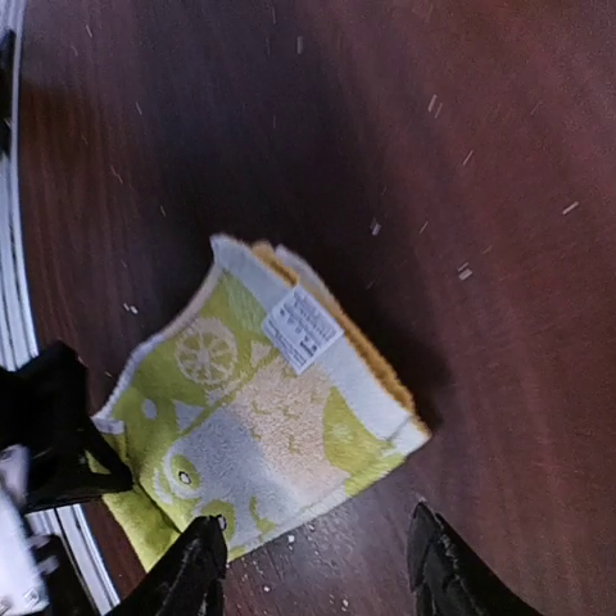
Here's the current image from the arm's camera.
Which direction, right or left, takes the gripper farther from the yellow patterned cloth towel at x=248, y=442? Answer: Right
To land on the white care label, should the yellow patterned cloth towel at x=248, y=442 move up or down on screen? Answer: Up
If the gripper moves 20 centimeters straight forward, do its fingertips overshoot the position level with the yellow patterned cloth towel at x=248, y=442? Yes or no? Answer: Yes
